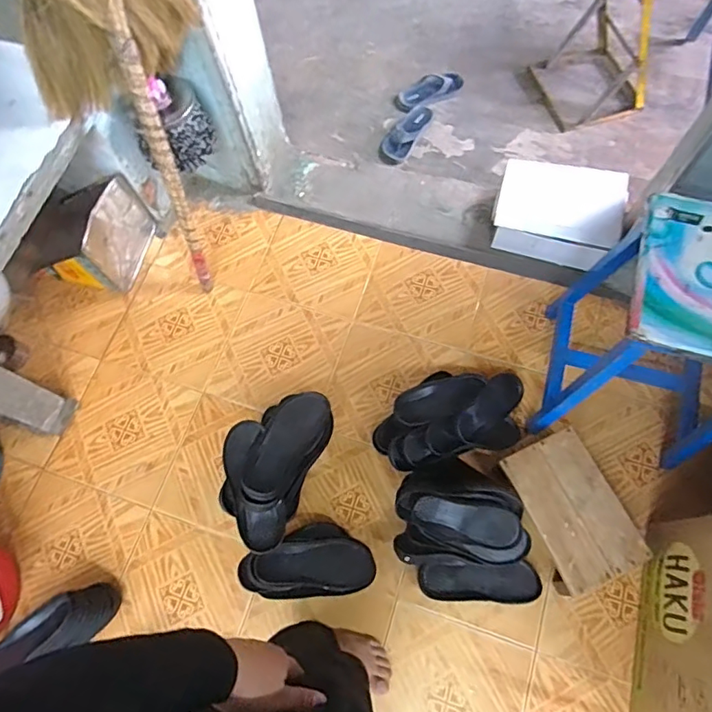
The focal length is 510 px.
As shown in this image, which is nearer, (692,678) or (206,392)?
(692,678)

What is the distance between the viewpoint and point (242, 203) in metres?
1.492

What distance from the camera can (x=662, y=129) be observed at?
1.654 meters

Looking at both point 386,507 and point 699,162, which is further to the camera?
point 386,507

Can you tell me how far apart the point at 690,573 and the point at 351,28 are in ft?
6.453

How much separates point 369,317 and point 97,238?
0.693m

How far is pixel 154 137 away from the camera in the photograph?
3.548 feet

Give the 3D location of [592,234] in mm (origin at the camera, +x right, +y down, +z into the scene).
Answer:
(576, -296, 1254)

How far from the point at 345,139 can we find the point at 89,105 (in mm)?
859

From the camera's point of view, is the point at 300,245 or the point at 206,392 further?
the point at 300,245

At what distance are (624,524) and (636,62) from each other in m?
1.328

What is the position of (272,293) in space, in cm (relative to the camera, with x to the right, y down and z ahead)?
(-22.6, -16.8, 138.9)

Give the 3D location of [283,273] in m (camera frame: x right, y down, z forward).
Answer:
(-0.198, -0.226, 1.403)

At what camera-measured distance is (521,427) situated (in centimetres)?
120.6

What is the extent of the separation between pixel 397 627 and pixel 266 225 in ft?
3.509

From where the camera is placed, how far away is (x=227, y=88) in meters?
1.161

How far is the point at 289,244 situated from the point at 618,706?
1293 millimetres

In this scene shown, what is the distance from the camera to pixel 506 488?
1111mm

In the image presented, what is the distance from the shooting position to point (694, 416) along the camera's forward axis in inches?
42.73

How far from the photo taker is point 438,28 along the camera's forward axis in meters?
1.857

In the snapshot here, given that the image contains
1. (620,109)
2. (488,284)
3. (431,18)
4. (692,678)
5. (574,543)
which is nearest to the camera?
(692,678)

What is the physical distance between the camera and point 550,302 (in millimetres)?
1313

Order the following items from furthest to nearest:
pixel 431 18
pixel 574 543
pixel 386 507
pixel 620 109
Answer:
pixel 431 18
pixel 620 109
pixel 386 507
pixel 574 543
